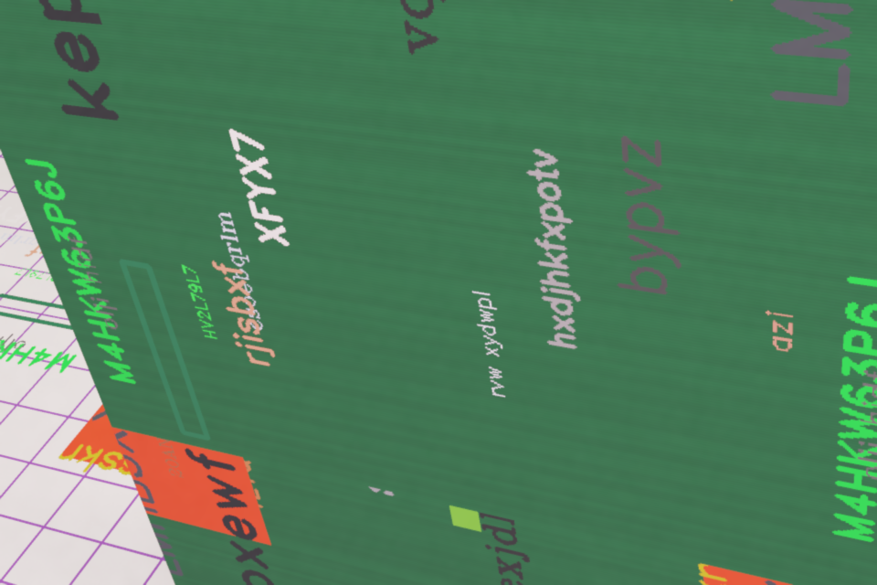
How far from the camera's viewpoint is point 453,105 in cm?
24.5

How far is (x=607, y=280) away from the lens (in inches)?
10.09

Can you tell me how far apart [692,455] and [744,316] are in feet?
0.132

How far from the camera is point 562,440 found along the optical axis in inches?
11.40

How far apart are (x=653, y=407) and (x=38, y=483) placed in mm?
288

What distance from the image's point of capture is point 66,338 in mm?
551

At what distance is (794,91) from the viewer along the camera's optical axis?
8.49 inches

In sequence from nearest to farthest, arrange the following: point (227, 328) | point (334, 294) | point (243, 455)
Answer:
point (334, 294) < point (227, 328) < point (243, 455)

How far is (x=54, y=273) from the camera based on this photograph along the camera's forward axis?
1.067ft

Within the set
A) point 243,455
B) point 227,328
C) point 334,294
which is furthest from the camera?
point 243,455

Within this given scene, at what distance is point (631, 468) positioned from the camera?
286 mm

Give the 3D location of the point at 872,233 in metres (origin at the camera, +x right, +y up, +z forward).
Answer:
(0.071, 0.010, 0.226)

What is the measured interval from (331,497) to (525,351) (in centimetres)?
8.4

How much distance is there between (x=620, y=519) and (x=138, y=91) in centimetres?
13.5

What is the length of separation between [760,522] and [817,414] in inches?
1.37

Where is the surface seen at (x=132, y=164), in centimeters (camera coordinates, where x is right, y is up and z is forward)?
(-6.4, 2.7, 28.9)

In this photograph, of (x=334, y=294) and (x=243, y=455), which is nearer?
(x=334, y=294)

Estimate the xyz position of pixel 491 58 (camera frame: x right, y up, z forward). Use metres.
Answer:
(0.009, 0.040, 0.235)

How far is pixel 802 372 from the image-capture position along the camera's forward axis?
251 millimetres

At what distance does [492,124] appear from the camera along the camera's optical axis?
9.61 inches

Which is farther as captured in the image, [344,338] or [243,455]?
[243,455]

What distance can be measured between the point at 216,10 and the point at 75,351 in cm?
31.7
